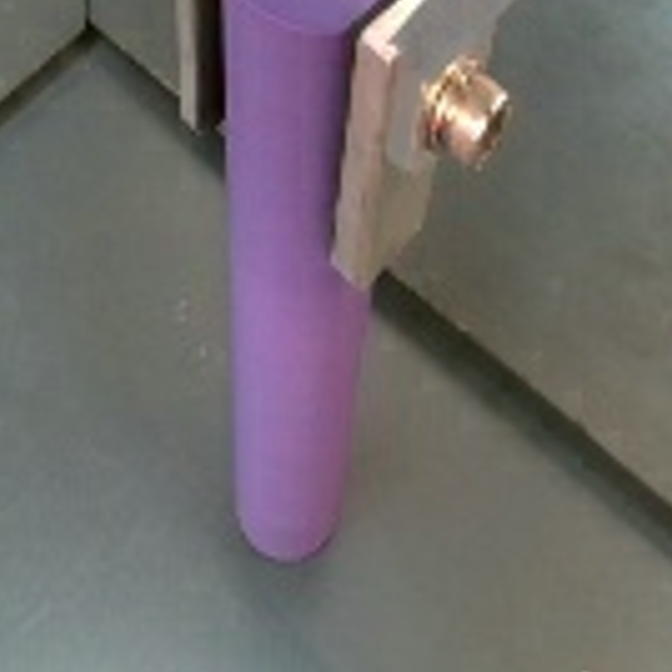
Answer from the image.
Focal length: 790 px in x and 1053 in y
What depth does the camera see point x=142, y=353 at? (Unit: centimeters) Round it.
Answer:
Around 27 cm.
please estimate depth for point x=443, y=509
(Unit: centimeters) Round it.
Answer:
Around 25 cm.
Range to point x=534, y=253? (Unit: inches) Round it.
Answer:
Around 10 in.
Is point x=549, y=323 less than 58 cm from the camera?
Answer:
Yep.
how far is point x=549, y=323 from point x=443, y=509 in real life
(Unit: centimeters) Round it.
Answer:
Around 6 cm.
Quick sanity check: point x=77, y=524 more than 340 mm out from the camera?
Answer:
Nope.
